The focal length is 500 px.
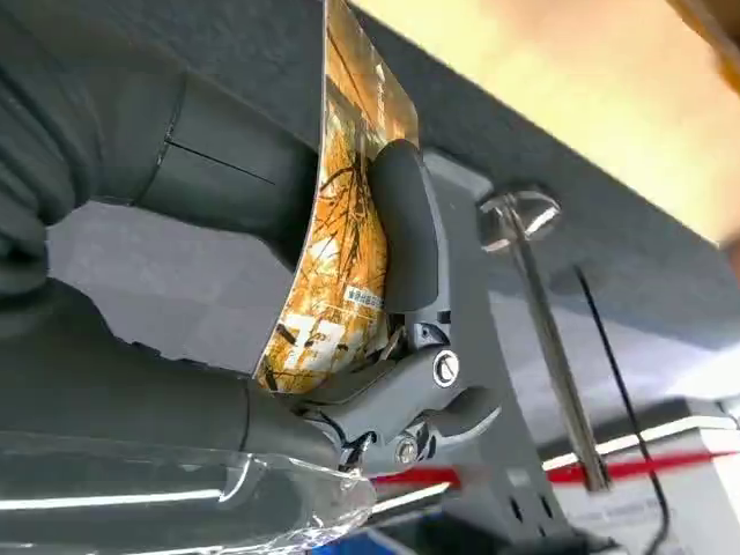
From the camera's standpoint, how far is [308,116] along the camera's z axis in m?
1.22

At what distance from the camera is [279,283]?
6.223 ft

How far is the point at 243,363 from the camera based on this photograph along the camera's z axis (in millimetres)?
2634

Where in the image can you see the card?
[342, 237]

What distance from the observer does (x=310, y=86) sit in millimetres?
1141
